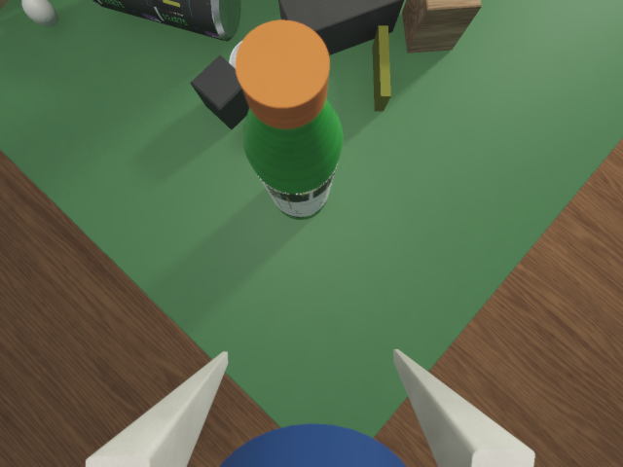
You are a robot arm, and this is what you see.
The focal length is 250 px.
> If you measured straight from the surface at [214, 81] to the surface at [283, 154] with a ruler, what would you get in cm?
15.8cm
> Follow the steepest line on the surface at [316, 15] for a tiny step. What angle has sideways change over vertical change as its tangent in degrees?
90 deg
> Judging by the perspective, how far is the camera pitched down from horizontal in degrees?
84 deg
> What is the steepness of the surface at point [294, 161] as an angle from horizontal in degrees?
68 deg
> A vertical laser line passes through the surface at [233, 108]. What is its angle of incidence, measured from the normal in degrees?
90 deg
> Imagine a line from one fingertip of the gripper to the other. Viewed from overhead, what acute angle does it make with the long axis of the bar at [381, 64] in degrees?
90 deg
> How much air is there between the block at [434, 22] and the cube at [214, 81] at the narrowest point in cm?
16.0cm
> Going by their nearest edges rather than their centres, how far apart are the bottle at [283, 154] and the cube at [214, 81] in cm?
6.6cm
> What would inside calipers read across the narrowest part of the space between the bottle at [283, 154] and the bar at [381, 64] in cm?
8.4cm
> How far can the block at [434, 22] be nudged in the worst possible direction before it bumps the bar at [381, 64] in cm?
2.5cm
